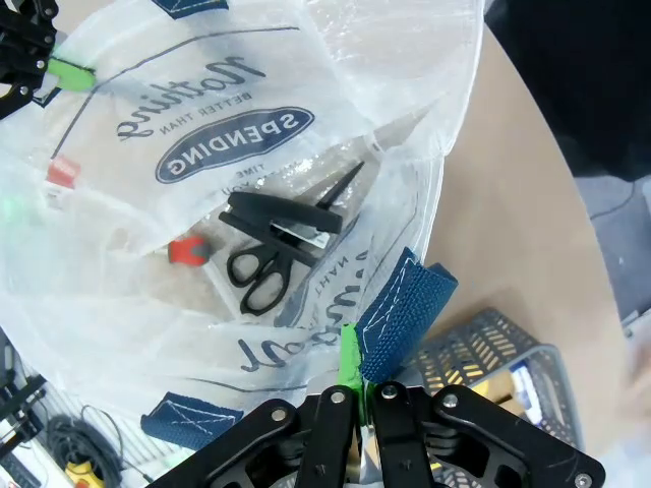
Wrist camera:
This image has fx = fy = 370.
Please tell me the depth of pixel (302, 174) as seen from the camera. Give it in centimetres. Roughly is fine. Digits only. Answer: 37
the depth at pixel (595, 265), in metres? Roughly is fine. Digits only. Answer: 0.36
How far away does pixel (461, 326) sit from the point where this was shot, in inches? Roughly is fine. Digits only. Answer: 15
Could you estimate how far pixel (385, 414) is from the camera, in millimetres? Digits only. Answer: 92
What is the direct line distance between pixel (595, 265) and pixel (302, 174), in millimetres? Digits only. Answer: 365
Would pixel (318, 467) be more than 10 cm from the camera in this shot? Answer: Nope
